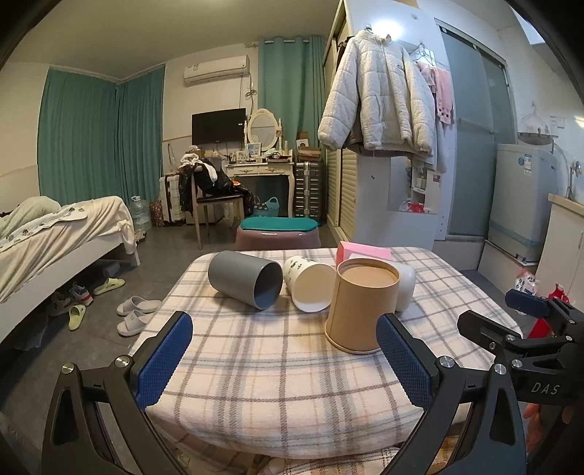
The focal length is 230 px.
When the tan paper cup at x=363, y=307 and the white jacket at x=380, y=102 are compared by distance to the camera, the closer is the tan paper cup.
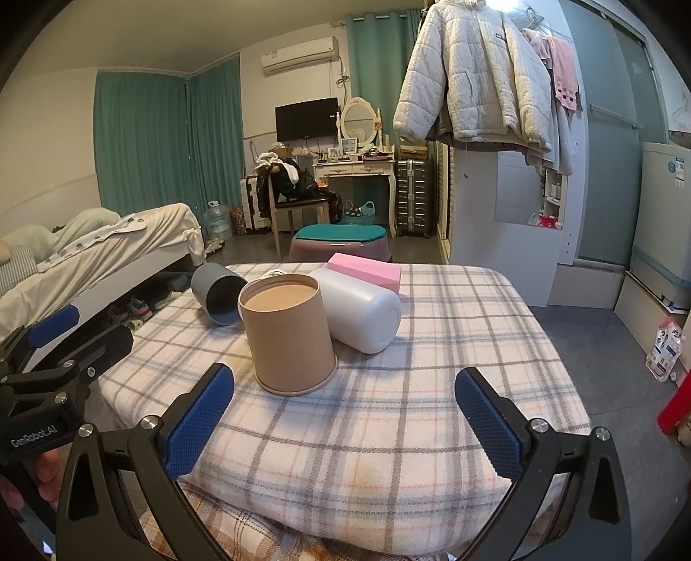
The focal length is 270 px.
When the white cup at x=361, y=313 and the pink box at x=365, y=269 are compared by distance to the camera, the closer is the white cup.
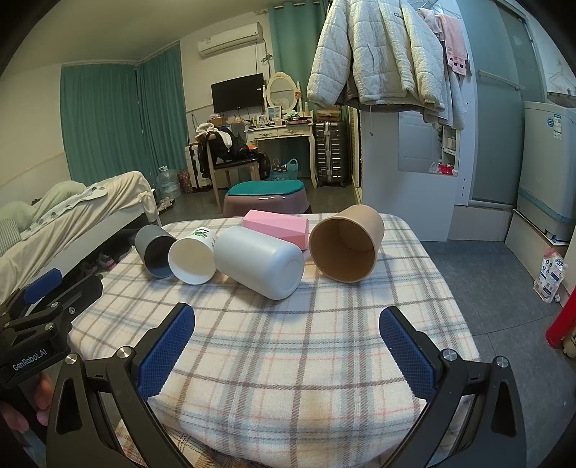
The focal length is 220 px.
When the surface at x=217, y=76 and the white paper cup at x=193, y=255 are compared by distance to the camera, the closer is the white paper cup at x=193, y=255.
